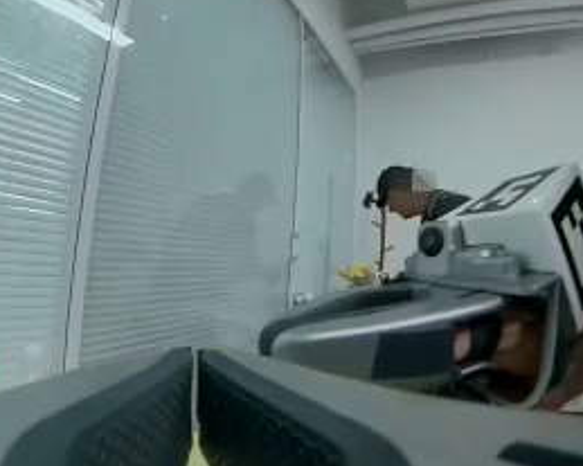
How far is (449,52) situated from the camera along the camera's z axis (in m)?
2.641

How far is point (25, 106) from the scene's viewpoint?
0.499m

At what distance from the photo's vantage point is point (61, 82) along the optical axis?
0.563 meters

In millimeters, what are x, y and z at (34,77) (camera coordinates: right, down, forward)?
(-505, -312, 505)

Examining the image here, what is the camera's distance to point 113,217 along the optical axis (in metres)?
0.726

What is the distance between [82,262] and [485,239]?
0.705 metres

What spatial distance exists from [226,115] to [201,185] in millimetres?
278

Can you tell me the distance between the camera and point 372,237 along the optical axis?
2.661m

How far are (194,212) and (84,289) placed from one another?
43.0 centimetres

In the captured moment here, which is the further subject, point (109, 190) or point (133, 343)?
point (133, 343)

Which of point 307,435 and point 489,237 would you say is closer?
point 307,435

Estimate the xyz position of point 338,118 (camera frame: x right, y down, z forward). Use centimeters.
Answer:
(33.5, -75.2, 223.1)

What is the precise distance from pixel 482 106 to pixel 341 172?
1362 mm

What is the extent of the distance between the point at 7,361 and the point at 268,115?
1245 millimetres

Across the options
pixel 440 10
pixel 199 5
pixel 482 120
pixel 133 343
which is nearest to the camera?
pixel 133 343

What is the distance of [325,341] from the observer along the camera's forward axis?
140 millimetres

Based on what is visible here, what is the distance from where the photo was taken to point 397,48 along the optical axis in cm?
254.0

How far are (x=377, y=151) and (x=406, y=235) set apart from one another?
672 mm

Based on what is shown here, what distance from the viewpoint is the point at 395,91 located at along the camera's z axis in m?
2.721

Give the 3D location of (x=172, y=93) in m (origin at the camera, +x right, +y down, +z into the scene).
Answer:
(-0.325, -0.397, 0.863)

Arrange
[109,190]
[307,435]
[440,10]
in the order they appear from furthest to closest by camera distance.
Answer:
[440,10] → [109,190] → [307,435]

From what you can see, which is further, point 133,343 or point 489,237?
point 133,343

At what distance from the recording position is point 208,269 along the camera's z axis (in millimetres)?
1080
